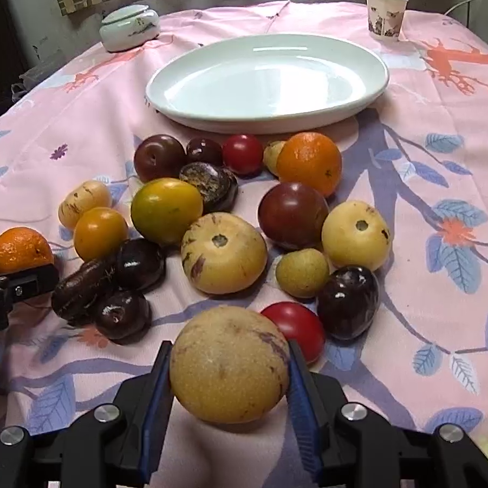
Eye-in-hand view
Find the tan fruit at (222, 250) in the image. Is the round red tomato at (297, 323) to the right or left of it?
right
To be at the speckled yellow fruit at (231, 355), must the white plate at (267, 84) go farther from the camera or closer to it?
closer
The speckled yellow fruit at (231, 355) wider than 0.07 meters? True or false?
false
Moving the white plate at (267, 84) so it sits at the round red tomato at (297, 323): farther from the camera, or closer to the camera?
closer
